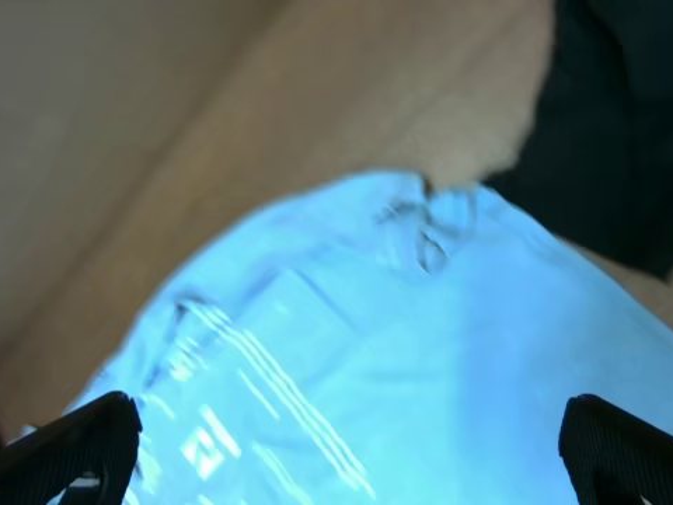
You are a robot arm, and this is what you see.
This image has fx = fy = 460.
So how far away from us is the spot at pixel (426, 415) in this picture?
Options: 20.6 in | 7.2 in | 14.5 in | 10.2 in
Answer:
14.5 in
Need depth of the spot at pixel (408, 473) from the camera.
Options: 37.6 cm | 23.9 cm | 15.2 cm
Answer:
37.6 cm
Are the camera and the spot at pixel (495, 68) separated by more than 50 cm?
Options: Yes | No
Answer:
No
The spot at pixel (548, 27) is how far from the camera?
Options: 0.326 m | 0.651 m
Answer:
0.326 m
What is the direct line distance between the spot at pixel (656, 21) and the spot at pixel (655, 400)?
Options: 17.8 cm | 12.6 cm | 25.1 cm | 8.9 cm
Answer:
25.1 cm
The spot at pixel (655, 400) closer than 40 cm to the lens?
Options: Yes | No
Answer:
Yes
